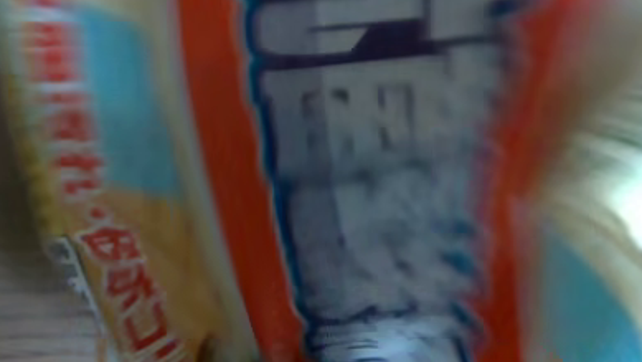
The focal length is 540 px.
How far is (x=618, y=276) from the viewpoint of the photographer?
11.8 centimetres

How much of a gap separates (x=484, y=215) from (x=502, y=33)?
0.034 m

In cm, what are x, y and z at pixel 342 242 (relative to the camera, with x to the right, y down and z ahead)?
(0.4, 1.1, 9.8)

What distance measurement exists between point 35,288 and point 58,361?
0.017 m

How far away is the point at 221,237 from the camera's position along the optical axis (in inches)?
3.74

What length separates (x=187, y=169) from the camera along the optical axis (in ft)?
0.312

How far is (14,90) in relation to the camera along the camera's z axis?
0.095m

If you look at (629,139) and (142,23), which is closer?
(142,23)

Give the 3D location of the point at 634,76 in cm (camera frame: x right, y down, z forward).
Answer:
(6.1, -2.0, 11.1)

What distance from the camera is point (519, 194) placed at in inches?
4.23

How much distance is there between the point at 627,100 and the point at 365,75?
0.179ft

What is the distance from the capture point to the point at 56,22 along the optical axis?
92mm

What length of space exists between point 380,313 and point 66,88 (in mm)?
70

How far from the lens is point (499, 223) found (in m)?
0.107

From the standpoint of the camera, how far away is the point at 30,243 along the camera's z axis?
0.339 ft

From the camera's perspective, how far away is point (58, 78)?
0.093 m

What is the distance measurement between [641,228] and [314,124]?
75 mm

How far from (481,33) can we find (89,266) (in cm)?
8.4

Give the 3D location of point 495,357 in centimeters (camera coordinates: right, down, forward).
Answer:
(3.5, 3.6, 10.9)
